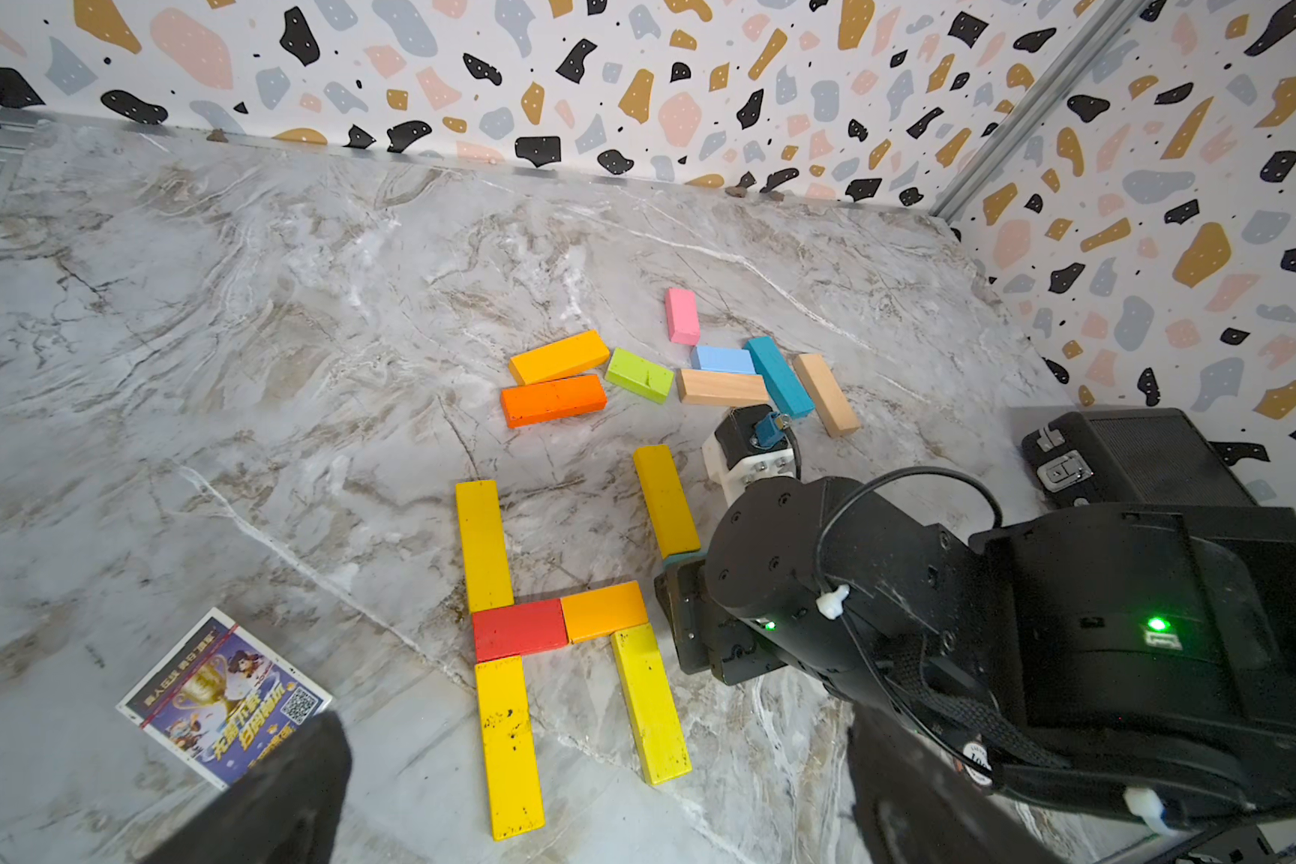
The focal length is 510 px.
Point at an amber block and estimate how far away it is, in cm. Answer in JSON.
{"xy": [604, 610], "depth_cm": 35.4}
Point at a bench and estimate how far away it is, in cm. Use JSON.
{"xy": [235, 354], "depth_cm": 39.3}
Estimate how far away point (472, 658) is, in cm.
33.4
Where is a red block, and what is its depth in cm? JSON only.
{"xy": [520, 628], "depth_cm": 33.5}
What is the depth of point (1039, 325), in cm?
70.0
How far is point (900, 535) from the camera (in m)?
0.188
